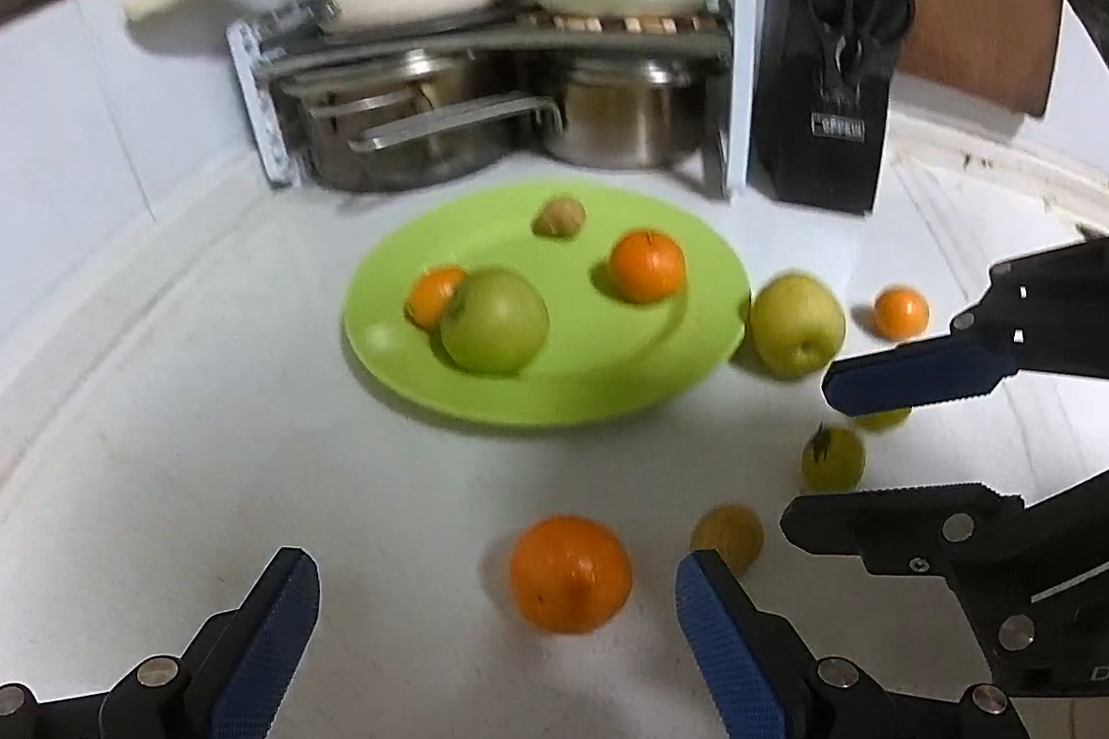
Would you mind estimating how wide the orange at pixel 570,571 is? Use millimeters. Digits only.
42
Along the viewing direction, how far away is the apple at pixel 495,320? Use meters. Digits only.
0.252
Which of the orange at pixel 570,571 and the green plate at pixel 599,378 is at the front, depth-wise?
orange
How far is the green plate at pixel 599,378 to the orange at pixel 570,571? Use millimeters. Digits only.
113
